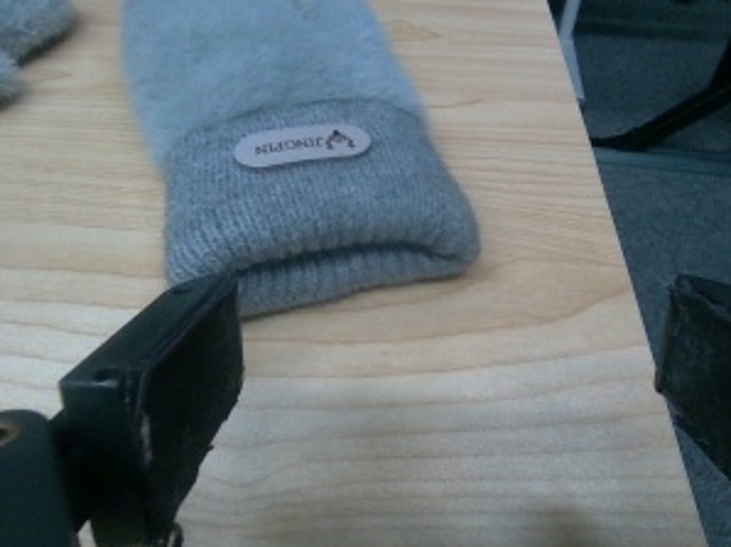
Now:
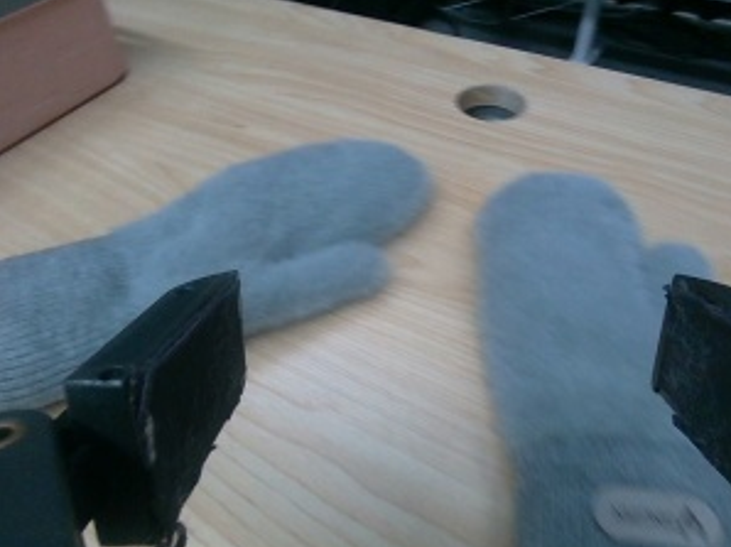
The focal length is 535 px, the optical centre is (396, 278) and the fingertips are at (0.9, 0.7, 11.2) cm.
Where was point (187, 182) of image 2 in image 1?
out of view
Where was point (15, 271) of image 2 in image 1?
out of view
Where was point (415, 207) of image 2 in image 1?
[49, 16]
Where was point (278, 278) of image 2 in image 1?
out of view
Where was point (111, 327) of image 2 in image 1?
out of view
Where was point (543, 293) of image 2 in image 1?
[176, 18]
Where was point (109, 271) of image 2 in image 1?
out of view
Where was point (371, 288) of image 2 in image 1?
out of view
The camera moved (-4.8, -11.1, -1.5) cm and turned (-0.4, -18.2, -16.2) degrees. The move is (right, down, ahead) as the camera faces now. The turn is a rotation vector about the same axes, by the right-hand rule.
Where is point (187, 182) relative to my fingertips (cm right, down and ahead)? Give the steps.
In image 1: out of view, so can't triangulate
Depth by eye ~ 32.9 cm
Right of the camera = (x - centre x) * depth / focal length = (187 - 396) * 32.9 / 535 = -12.9 cm
Down from the camera = (y - centre y) * depth / focal length = (182 - 278) * 32.9 / 535 = -5.9 cm
Offset = (right, down, depth) - fingertips = (-12.9, -5.9, 32.9) - (0.9, 0.7, 11.2) = (-13.8, -6.6, 21.7) cm
Between the fingers? no
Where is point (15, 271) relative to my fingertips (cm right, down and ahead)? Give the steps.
In image 1: out of view, so can't triangulate
Depth by eye ~ 23.8 cm
Right of the camera ~ -17.1 cm
Down from the camera ~ -0.4 cm
Offset = (right, down, depth) - fingertips = (-17.1, -0.4, 23.8) - (0.9, 0.7, 11.2) = (-18.0, -1.1, 12.6) cm
Between the fingers? no
